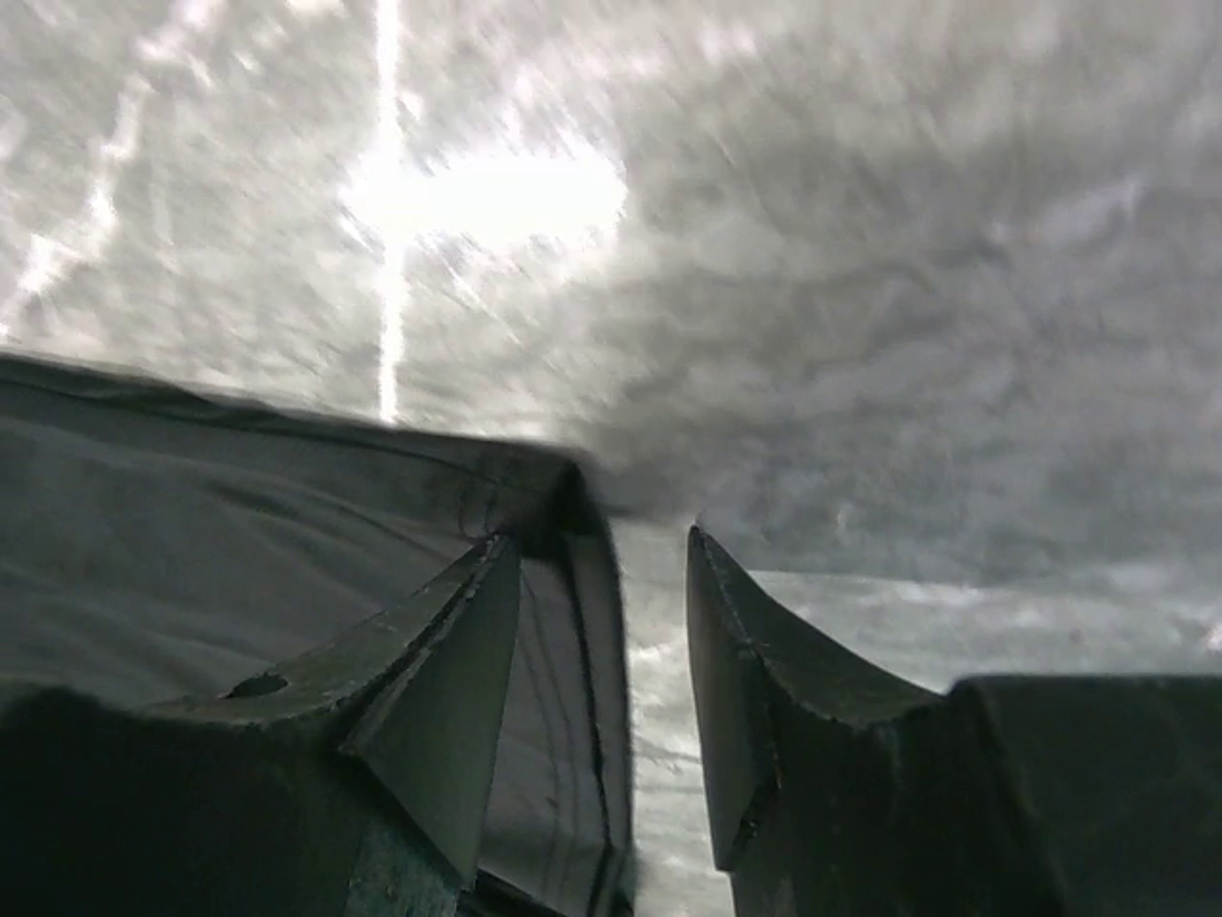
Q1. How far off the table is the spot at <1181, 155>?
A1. Approx. 0.0 in.

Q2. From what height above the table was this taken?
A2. Approx. 4.0 in.

